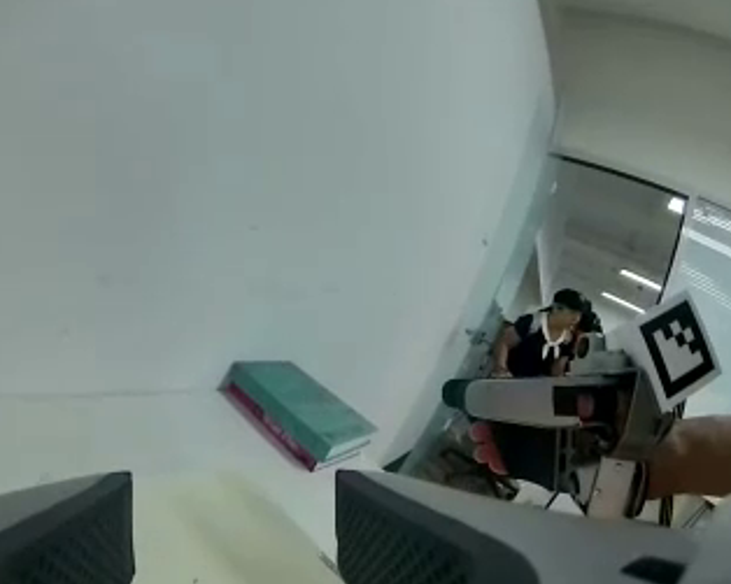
depth from camera for the point at (415, 219)
Options: 214 cm | 101 cm
101 cm
Guess how far the point at (161, 119) is from the lens.
Options: 19 cm | 35 cm
35 cm
Where along the depth axis is the point at (257, 117), counting from the camera?
Options: 141 cm | 47 cm | 245 cm | 81 cm
47 cm
Estimate how far the point at (257, 117) lies from the point at (173, 75) in the physical scene.
Options: 2 cm | 14 cm | 7 cm | 3 cm
14 cm
Estimate the distance from the camera to the point at (538, 471).
Options: 26 cm | 40 cm | 17 cm
26 cm
Let me know the depth of the point at (245, 340).
Options: 62 cm | 99 cm | 158 cm | 252 cm
62 cm
Which one is farther, camera-wise: the point at (50, 447) or the point at (173, 75)?
Options: the point at (50, 447) | the point at (173, 75)
the point at (173, 75)
